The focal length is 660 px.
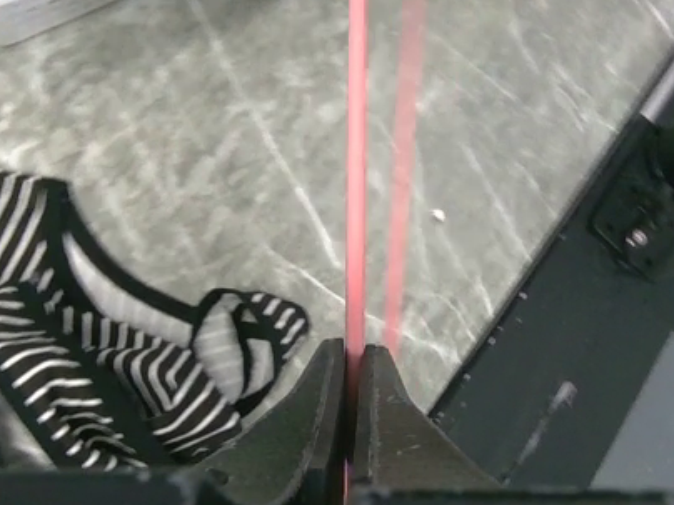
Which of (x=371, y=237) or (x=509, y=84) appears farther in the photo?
(x=509, y=84)

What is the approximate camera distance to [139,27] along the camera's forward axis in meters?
0.430

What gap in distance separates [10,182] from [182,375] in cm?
15.5

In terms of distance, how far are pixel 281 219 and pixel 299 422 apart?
33.1cm

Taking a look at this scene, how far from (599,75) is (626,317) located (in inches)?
7.76

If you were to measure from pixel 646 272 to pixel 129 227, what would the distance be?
0.361 metres

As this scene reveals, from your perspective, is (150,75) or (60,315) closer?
(60,315)

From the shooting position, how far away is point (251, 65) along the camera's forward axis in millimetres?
442

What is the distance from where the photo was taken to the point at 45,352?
0.955 feet

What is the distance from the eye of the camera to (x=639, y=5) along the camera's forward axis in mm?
545

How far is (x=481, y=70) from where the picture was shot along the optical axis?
1.599 feet

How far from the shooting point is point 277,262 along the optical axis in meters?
0.414

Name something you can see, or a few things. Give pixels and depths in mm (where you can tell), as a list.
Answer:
- bench (189, 125): 422 mm
- hanger (352, 125)

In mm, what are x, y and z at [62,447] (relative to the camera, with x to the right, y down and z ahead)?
(-116, 83, 283)

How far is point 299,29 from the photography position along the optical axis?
1.500ft

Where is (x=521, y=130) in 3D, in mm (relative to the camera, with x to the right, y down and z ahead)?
(138, -91, 483)

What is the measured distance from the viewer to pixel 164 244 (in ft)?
1.314

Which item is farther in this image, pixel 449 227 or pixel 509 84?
pixel 509 84
